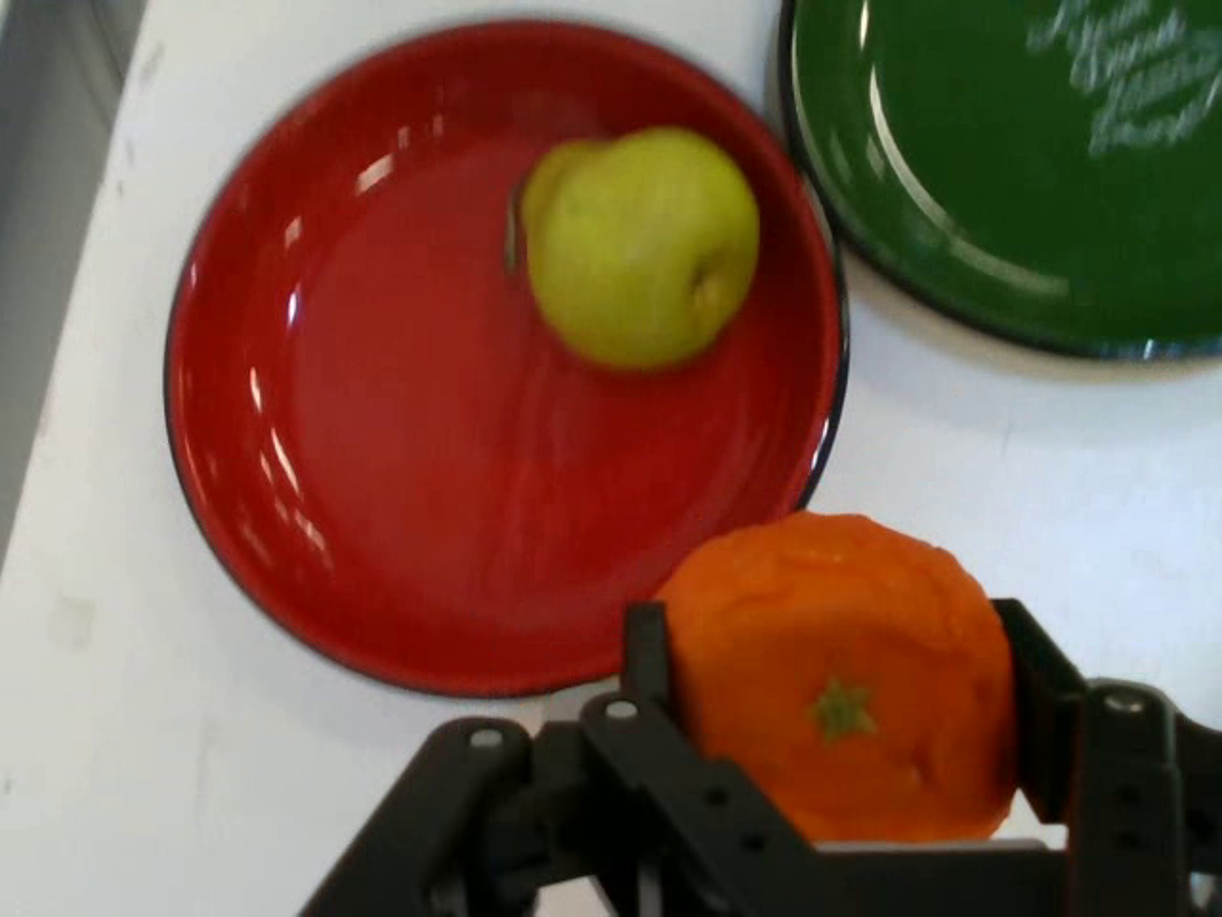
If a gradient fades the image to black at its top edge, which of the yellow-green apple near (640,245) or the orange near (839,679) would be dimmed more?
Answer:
The yellow-green apple.
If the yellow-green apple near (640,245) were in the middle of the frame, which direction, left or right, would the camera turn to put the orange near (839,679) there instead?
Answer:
Right.
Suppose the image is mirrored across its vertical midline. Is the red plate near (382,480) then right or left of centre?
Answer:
Right.
